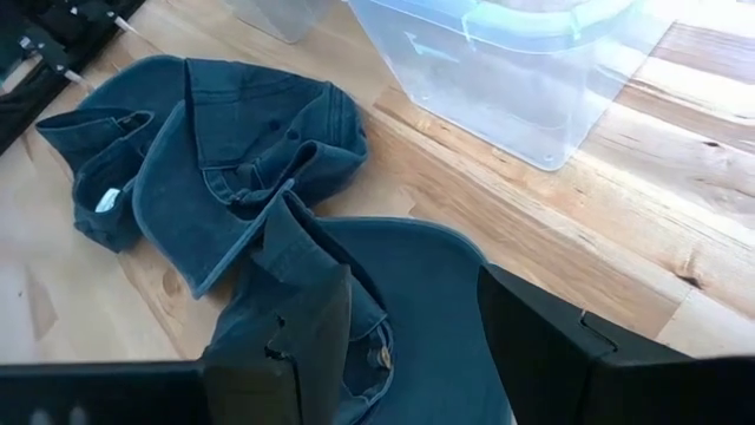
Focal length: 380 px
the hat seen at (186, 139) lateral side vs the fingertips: left
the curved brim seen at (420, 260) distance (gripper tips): 14.1 cm
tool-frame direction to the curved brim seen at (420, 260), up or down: down
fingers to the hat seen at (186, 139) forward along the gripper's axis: 24.7 cm
